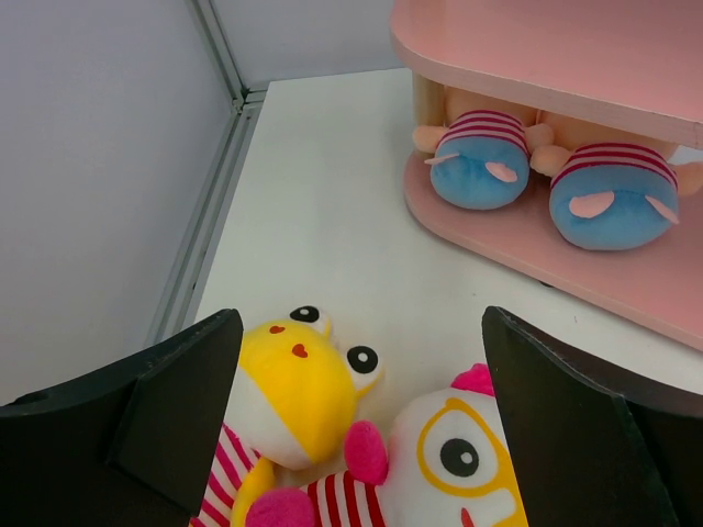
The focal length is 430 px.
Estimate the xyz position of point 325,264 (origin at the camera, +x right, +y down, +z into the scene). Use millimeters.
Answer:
(-32, 0, 437)

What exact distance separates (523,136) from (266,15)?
0.441m

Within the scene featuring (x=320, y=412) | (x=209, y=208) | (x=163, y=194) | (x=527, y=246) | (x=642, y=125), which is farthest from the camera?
(x=209, y=208)

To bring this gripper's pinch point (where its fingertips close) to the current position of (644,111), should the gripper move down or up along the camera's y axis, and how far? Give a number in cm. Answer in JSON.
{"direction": "up", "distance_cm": 9.9}

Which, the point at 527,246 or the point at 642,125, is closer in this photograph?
the point at 642,125

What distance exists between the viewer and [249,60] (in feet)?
2.206

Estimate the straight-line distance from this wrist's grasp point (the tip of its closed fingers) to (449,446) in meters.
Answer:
0.130

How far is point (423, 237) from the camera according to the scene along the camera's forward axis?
1.435 feet

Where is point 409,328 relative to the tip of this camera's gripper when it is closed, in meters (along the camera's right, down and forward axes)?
(0.045, 0.038, 0.230)

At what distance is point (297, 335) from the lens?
0.995ft

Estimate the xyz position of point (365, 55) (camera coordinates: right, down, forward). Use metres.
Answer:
(0.012, -0.320, 0.654)

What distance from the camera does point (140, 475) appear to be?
8.3 centimetres

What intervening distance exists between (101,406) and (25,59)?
1.289 ft

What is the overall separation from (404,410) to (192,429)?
0.620ft

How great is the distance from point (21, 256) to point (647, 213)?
47.8cm

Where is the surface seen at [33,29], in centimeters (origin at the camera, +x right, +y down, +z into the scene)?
(-26.3, -19.1, 34.5)

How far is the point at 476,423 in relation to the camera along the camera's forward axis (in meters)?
0.244

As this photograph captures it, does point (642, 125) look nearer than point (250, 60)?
Yes

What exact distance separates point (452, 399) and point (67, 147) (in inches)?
15.03

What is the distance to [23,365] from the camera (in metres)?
0.330

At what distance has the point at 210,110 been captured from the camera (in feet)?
2.069

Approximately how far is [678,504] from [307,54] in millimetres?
708

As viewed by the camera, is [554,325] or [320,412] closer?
[320,412]

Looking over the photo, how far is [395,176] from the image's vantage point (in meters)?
0.498

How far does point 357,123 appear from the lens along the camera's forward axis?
0.570 meters

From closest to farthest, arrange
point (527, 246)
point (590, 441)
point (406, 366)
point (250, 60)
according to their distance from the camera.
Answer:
point (590, 441) → point (406, 366) → point (527, 246) → point (250, 60)

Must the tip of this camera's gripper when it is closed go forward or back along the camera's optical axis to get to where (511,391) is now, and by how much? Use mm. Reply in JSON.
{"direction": "back", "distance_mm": 30}
